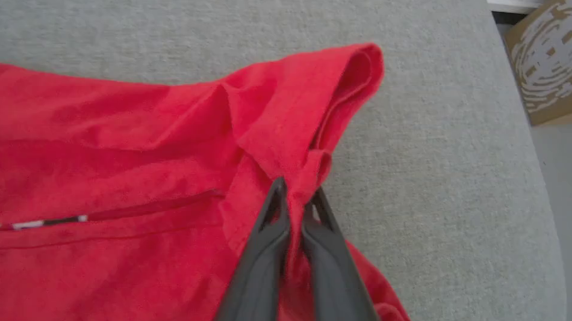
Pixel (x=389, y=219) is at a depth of 0.17 m.
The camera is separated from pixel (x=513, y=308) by 0.18 m.
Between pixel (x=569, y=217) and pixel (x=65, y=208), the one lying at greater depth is pixel (x=569, y=217).
